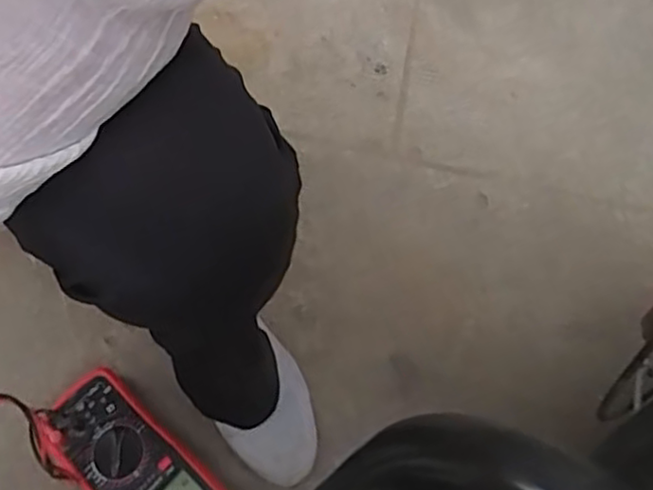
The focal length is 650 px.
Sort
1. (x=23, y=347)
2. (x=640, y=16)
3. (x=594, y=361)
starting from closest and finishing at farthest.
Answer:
1. (x=23, y=347)
2. (x=594, y=361)
3. (x=640, y=16)

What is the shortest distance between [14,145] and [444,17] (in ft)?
2.618

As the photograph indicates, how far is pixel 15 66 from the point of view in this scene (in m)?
0.190

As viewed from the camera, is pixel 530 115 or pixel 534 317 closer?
pixel 534 317

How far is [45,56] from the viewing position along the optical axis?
19.3 centimetres

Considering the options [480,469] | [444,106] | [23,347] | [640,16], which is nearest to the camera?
[480,469]

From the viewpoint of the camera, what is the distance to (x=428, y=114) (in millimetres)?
840

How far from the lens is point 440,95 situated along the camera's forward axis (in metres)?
0.854

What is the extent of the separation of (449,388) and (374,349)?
8.2 centimetres

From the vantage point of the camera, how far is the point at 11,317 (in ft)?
2.204

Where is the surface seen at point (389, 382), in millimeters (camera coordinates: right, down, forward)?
(61, 138, 706)

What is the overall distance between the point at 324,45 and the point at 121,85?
675 mm

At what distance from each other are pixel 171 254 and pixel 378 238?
0.439m

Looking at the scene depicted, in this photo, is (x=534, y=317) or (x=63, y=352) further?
(x=534, y=317)

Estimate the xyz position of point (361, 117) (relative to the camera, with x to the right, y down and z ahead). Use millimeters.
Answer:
(43, -163, 823)

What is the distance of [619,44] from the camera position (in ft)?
3.116

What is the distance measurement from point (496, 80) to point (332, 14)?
23.5 centimetres

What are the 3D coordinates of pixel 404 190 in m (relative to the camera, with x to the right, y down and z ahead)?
(0.090, -0.067, 0.790)

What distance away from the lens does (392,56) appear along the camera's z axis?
0.872 meters

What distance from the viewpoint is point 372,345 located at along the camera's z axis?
717mm

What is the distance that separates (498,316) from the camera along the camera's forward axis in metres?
0.749

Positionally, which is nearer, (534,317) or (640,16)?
(534,317)

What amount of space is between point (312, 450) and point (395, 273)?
0.210m
